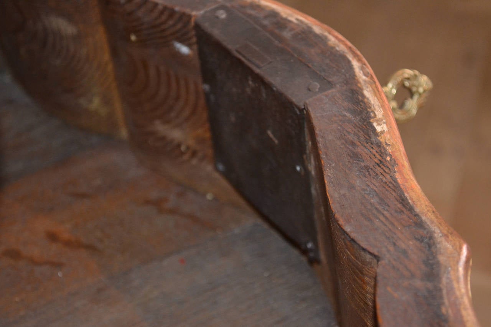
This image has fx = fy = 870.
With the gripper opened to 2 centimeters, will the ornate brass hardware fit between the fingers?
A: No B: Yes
A
